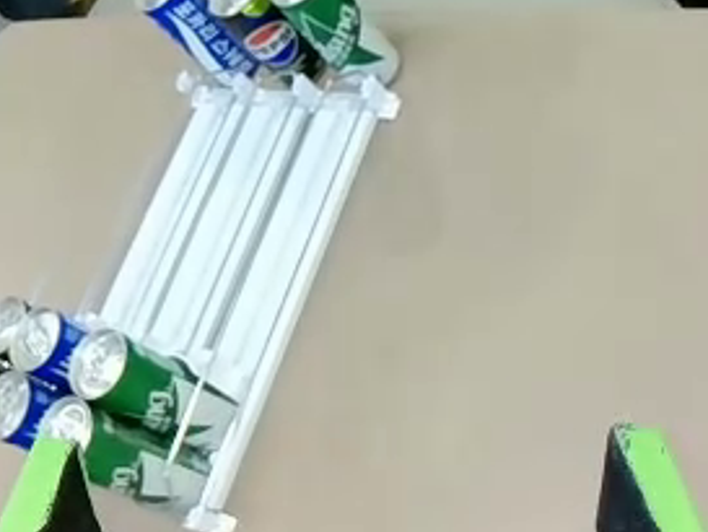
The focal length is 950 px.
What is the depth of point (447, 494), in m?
0.595
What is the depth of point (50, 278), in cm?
91.2
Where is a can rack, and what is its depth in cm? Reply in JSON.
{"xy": [237, 229], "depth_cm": 80.2}
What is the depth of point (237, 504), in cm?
67.1
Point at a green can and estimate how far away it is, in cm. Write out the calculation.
Position in the image: (120, 377)
Endpoints: (136, 421), (166, 360)
Span in pixels = √((166 - 136)² + (421 - 360)²) = 68 px
Real span ≈ 4.7 cm
Depth = focal length · real span / span in pixels = 950 · 4.7 / 68 = 65.7 cm
